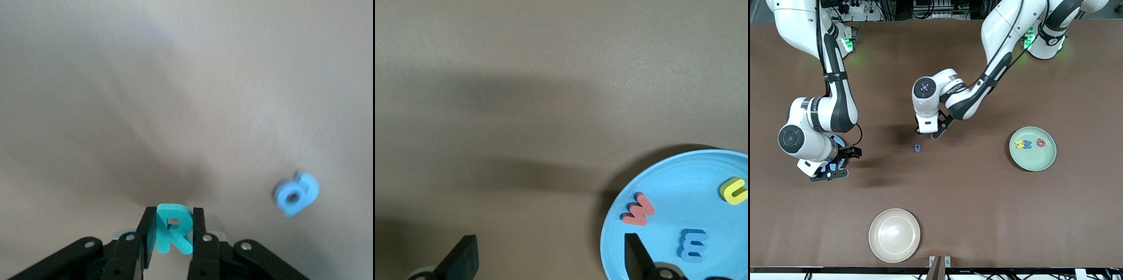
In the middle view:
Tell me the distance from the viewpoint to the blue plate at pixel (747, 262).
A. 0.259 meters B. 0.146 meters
A
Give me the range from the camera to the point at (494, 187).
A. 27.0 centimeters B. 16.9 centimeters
A
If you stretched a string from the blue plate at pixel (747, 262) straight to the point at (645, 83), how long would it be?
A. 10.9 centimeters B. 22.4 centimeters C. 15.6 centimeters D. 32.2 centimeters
B
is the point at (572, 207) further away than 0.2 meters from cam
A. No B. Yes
B
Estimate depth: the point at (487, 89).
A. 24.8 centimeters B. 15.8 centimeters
A
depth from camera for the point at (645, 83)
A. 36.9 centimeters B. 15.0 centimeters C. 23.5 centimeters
C
